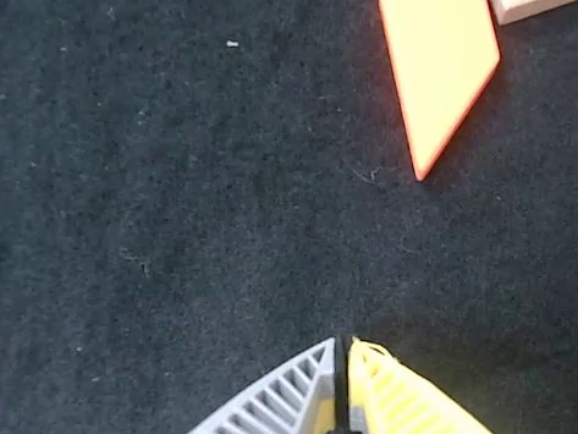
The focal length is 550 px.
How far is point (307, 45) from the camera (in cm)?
14.1
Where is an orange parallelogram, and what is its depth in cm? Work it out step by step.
Pixel: (440, 64)
Edge pixels: (396, 82), (499, 61)
Size in pixels = sqrt((499 - 396)**2 + (82 - 61)**2) = 105 px
Actual size ~ 2.4 cm
Depth = focal length * actual size / size in pixels = 550 * 2.4 / 105 = 12.6 cm
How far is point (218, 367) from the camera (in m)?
0.134
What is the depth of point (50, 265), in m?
0.138
